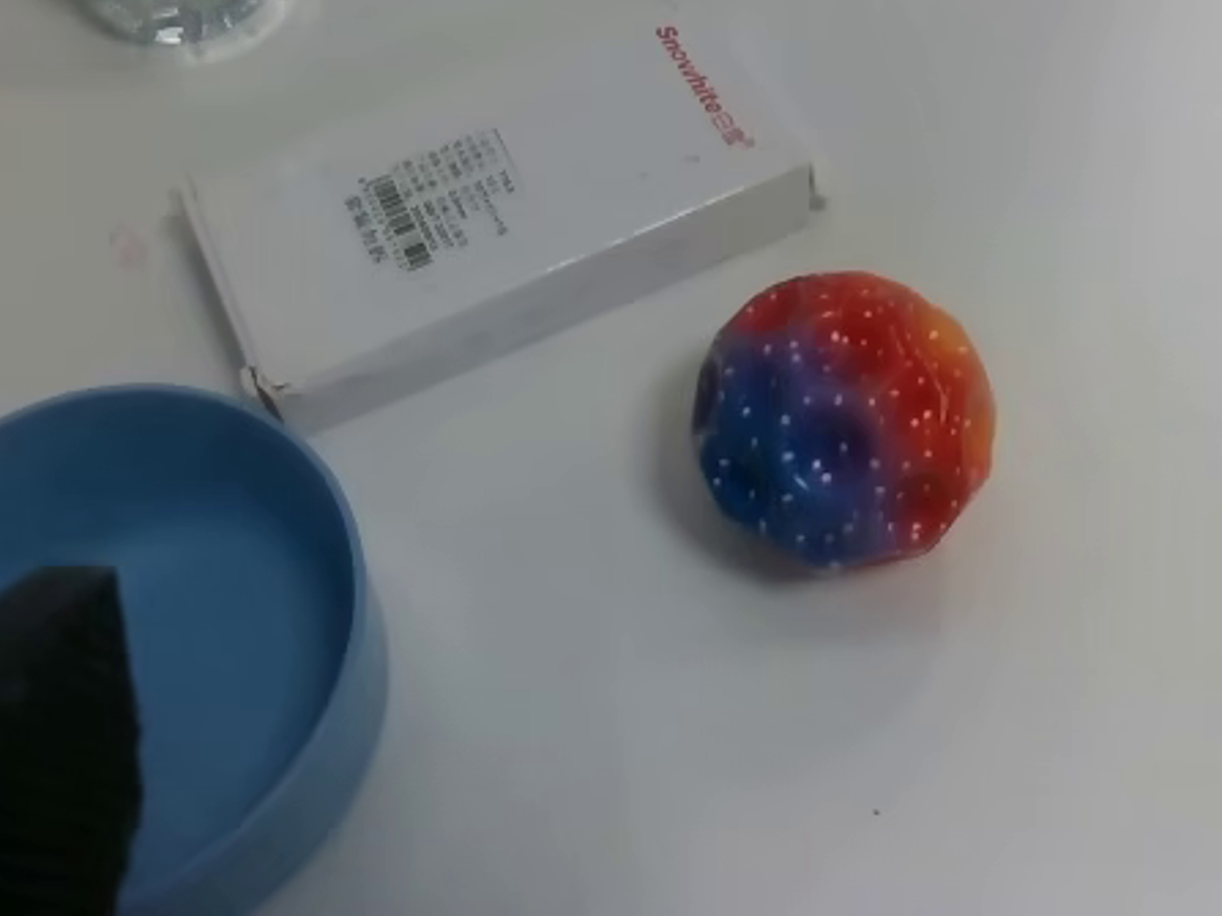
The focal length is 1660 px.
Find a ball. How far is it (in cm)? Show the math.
Location: (848, 419)
Endpoints: (717, 337), (970, 505)
Size in the image = sqrt((970 - 717)^2 + (505 - 337)^2) = 304 px
Real size: about 6.7 cm
Depth = focal length * real size / size in the image = 1660 * 6.7 / 304 = 36.6 cm
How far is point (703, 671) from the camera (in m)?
0.39
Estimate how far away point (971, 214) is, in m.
0.47
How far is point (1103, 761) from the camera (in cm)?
37.2
